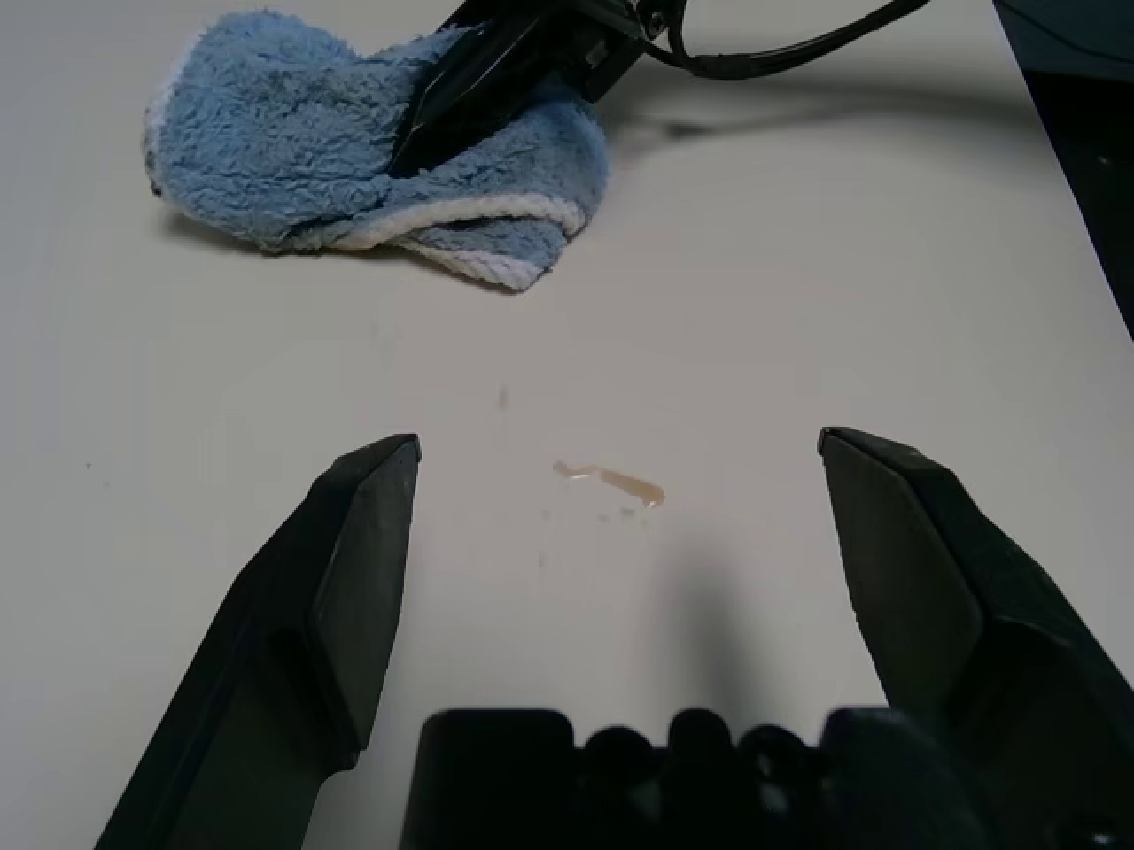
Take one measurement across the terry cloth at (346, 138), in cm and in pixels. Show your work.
Real size ≈ 17.1 cm
Endpoints: (148, 108), (605, 178)
Size in the image = √((605 − 148)² + (178 − 108)²) = 462 px
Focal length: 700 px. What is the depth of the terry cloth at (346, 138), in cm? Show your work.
Distance from the camera = focal length × real size ÷ size in the image = 700 × 17.1 ÷ 462 = 25.9 cm
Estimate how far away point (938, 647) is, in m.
0.088
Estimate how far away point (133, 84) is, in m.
0.357
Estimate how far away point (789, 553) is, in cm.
20.3
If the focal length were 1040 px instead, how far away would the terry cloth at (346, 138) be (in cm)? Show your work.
Distance from the camera = focal length × real size ÷ size in the image = 1040 × 17.1 ÷ 462 = 38.5 cm
